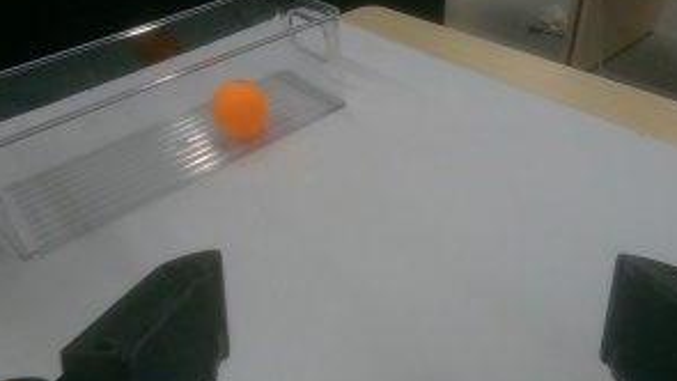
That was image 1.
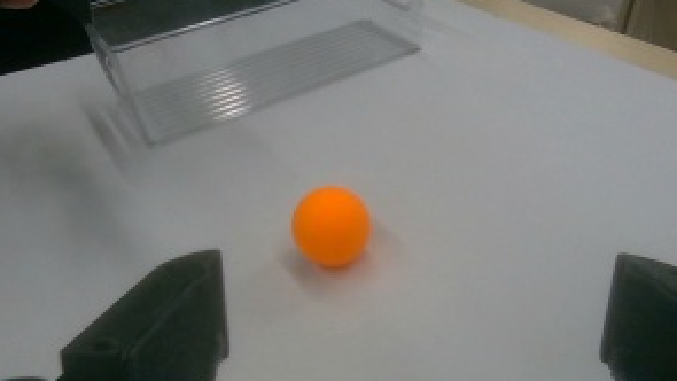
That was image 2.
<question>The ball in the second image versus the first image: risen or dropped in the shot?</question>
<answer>Dropped.</answer>
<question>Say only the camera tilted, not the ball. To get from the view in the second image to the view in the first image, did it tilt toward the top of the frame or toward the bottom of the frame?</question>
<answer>Toward the bottom of the frame.</answer>
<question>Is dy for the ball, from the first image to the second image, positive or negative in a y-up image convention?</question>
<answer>Negative.</answer>
